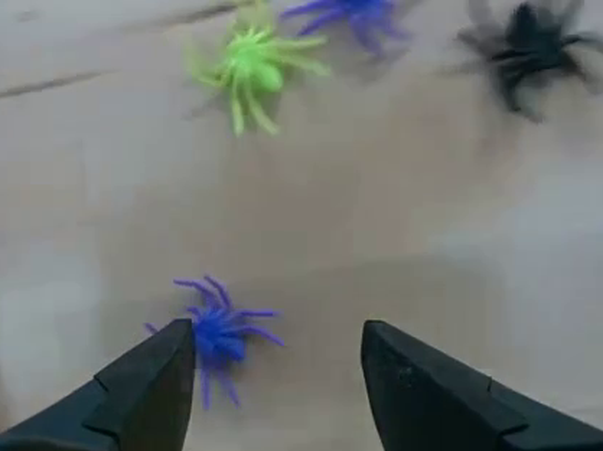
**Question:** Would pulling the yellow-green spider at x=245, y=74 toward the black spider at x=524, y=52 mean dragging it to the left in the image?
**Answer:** no

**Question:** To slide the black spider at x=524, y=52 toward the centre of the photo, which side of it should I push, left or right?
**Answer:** right

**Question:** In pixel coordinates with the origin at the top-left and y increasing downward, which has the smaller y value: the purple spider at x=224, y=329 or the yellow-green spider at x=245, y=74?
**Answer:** the yellow-green spider

